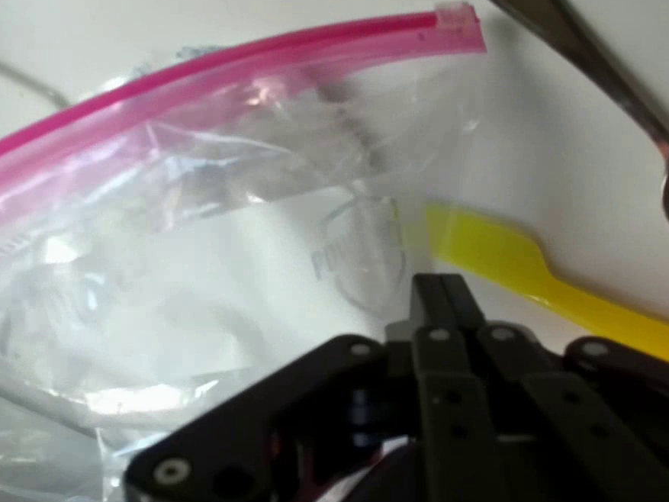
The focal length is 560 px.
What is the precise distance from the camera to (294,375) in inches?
4.34

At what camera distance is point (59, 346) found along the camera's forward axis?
9.78 inches

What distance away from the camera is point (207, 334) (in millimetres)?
242

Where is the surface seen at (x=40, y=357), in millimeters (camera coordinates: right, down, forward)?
(-132, 48, 251)

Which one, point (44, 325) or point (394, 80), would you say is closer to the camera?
point (394, 80)

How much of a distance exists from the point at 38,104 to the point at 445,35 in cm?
15.6

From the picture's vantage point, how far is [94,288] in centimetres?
23.5

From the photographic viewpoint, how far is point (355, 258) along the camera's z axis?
0.711 feet

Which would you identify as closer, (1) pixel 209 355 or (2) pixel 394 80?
(2) pixel 394 80

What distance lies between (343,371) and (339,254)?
0.108 meters

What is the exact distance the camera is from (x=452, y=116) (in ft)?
0.681

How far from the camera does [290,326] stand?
233 mm

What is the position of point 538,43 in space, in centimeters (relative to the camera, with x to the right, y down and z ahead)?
(7.2, -7.3, 19.7)

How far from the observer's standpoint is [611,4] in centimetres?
19.1

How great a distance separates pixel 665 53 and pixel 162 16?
178 millimetres

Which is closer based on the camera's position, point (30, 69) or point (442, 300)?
point (442, 300)
